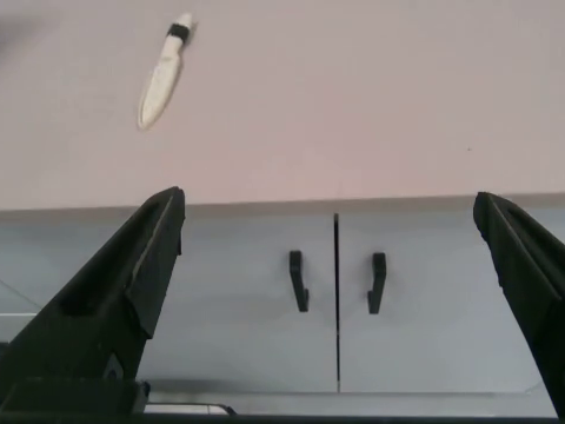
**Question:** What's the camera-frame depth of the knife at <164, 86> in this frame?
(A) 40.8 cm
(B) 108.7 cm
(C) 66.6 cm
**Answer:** A

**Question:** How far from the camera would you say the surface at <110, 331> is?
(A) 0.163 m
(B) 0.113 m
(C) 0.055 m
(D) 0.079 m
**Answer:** D

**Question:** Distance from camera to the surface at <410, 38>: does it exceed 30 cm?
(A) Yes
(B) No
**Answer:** A

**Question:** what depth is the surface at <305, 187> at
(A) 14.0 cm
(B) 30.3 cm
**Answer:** B

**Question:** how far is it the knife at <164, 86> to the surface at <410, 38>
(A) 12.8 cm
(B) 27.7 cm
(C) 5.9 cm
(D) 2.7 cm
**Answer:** B

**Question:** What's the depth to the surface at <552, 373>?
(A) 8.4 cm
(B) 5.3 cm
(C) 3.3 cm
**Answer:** A

